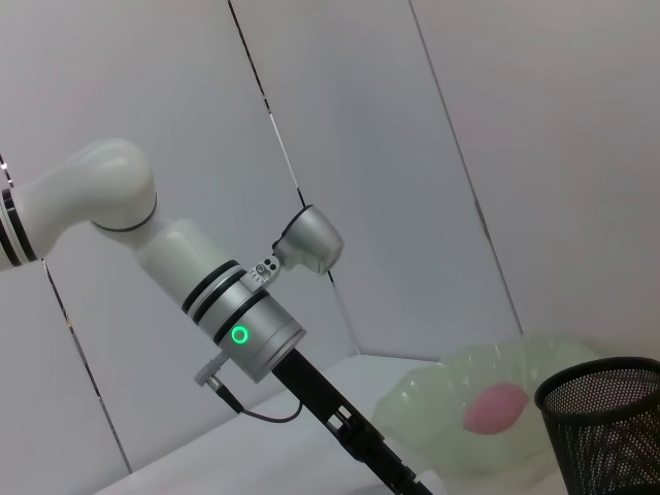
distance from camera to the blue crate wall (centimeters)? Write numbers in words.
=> not in the image
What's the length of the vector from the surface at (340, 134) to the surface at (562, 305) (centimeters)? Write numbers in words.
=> thirty-nine centimetres
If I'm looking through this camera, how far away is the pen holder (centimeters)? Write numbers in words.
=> thirty-seven centimetres
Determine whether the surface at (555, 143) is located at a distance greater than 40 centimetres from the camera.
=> yep
